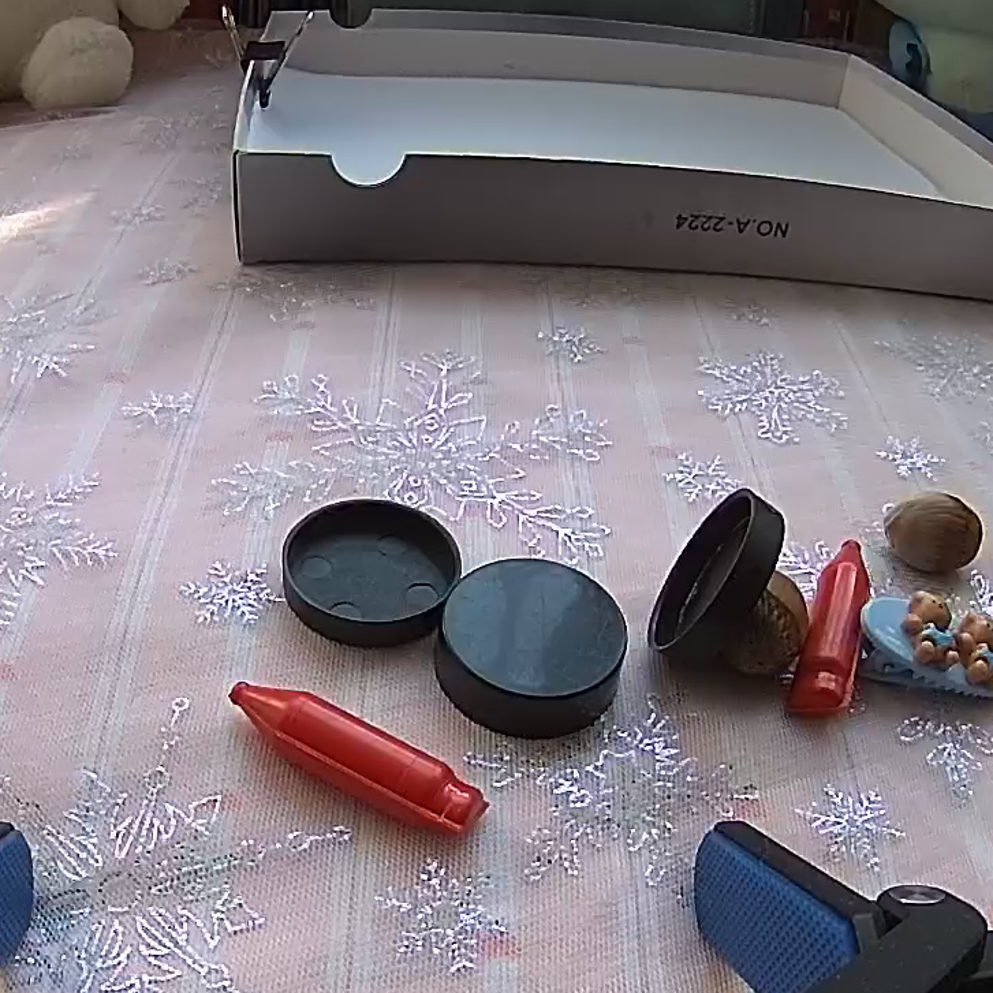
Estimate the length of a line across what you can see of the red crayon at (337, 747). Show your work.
Physical size ~ 4.7 cm
Opposite edges: (230, 691), (478, 821)
Apparent size = sqrt((478 - 230)**2 + (821 - 691)**2) = 280 px
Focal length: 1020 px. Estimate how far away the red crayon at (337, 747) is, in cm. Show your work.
Distance from the camera = focal length * physical size / apparent size = 1020 * 4.7 / 280 = 17.1 cm
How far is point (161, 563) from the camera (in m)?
0.202
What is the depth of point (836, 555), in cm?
19.6
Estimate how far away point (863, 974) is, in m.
0.077
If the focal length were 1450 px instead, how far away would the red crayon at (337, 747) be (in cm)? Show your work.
Distance from the camera = focal length * physical size / apparent size = 1450 * 4.7 / 280 = 24.3 cm
